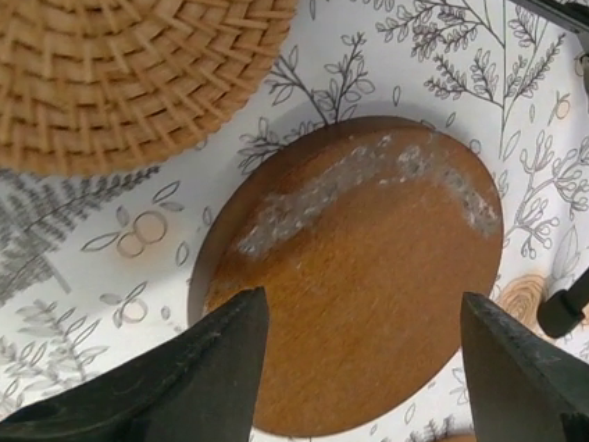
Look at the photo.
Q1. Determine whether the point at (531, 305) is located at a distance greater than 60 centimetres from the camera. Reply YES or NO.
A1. NO

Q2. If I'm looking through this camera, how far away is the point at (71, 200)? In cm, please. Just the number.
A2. 14.6

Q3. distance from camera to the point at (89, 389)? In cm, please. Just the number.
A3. 8.8

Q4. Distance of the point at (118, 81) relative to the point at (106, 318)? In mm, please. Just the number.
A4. 63

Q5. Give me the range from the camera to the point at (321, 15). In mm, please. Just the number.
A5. 153

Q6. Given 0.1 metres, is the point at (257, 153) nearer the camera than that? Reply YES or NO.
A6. NO

